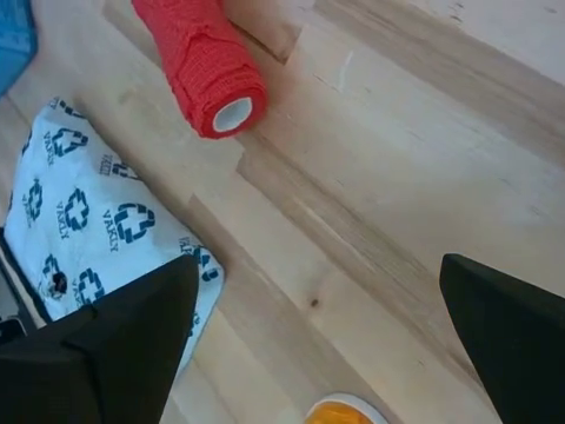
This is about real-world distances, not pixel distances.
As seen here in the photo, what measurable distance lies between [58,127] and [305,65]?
0.178 m

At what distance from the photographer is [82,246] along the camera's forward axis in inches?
8.70

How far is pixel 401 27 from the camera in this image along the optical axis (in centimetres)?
13.8

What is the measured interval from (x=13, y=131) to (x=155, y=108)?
22.8 cm

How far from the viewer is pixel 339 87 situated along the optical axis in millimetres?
156

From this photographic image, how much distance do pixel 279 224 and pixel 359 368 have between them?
75mm

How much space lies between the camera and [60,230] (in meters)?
0.234

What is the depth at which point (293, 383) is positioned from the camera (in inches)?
7.61

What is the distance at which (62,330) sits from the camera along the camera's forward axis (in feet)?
0.211

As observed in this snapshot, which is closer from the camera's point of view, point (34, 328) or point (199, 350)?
point (199, 350)

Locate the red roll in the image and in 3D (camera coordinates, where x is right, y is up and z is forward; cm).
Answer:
(207, 71), at (-2.9, 5.6, 15.2)

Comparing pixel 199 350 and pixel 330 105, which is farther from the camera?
pixel 199 350

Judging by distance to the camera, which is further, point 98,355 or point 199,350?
point 199,350

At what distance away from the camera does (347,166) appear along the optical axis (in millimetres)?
159

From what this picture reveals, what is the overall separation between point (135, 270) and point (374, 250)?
12.4cm

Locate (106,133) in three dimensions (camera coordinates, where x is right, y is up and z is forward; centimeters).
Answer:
(-12.2, 5.5, 26.9)

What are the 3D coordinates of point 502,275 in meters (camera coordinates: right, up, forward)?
(0.052, -0.015, 0.089)

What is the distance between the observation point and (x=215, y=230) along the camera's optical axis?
21.3 cm
